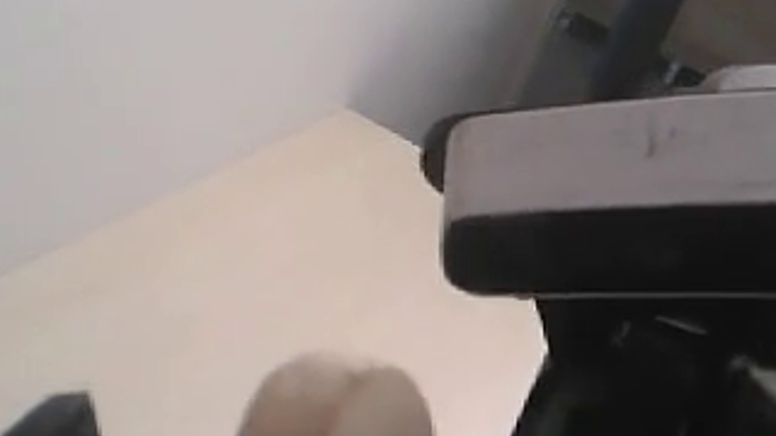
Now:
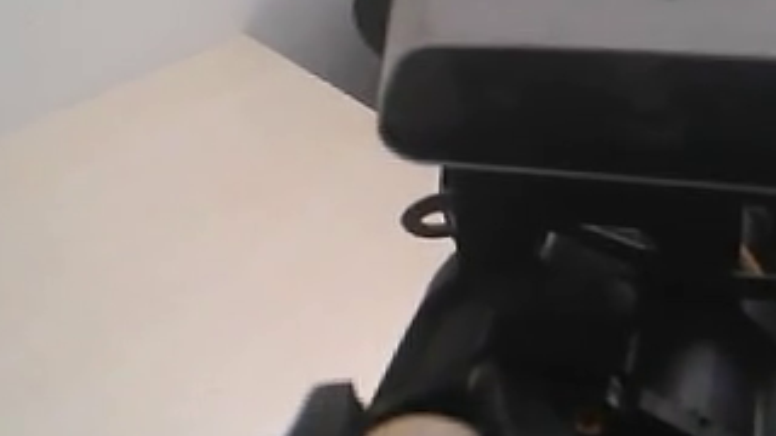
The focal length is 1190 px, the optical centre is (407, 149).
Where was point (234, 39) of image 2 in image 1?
[336, 114]
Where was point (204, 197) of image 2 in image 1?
[317, 268]
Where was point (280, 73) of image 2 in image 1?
[382, 144]
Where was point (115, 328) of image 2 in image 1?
[240, 398]
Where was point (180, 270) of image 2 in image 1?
[298, 340]
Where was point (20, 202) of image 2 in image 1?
[146, 279]
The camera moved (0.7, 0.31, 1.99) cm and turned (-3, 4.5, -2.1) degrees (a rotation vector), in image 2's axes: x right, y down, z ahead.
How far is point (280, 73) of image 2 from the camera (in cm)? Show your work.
Match in image 1: (382, 144)
Lens distortion: small
With the camera's turn undone = (382, 144) rotated by (3, -4.5, 2.1) degrees = (289, 79)
Shift in x = 289 - 280 = 9 px, too small to triangulate
Estimated depth ≈ 99.6 cm
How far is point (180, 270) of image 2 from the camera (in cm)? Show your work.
Match in image 1: (298, 340)
Lens distortion: small
With the camera's turn undone = (298, 340) rotated by (3, -4.5, 2.1) degrees = (198, 272)
Shift in x = 198 - 180 = 18 px
Pixels from centre = 198 - 407 = -209 px
Depth = (focal length · move right - pixels from centre · move ahead) / shift = (1190 · 0.7 - (-209) · 1.99) / 18 = (833 - (-415.91)) / 18 = 1248.91 / 18 = 69.4 cm
